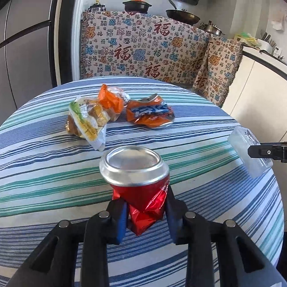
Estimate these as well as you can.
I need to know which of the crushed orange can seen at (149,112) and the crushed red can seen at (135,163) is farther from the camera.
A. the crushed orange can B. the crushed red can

A

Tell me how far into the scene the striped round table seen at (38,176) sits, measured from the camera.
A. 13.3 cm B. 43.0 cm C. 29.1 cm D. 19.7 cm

A

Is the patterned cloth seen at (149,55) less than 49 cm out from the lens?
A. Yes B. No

B

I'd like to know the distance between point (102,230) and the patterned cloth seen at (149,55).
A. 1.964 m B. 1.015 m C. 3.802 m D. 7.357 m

B

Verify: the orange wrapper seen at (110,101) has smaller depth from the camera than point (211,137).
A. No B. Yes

B

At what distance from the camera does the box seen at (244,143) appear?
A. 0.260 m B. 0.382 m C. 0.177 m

C

